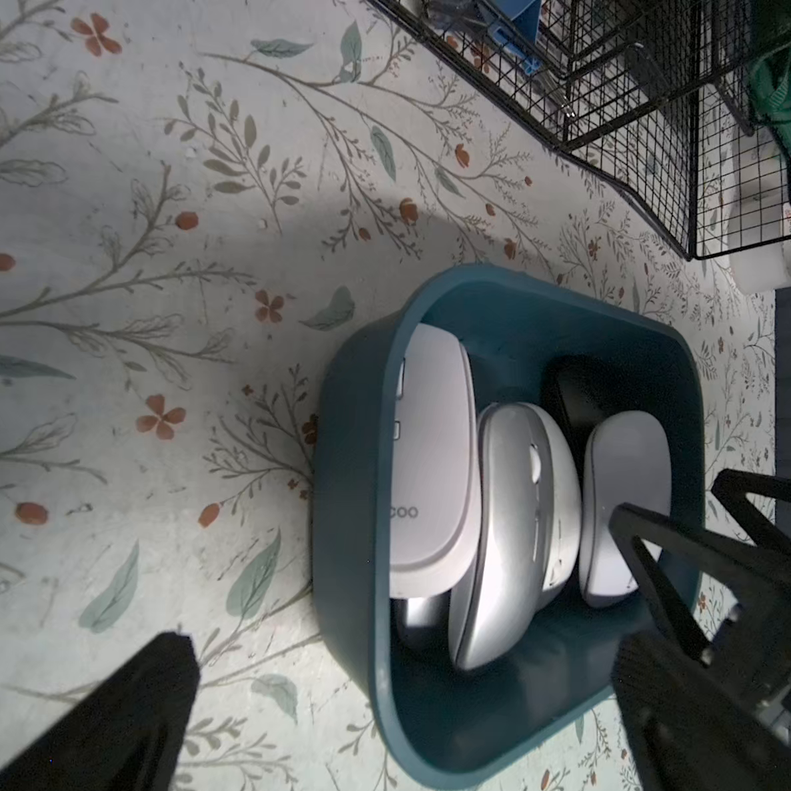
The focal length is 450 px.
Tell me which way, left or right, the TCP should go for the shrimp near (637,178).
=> The camera can't see the shrimp from here.
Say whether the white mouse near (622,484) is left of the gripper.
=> no
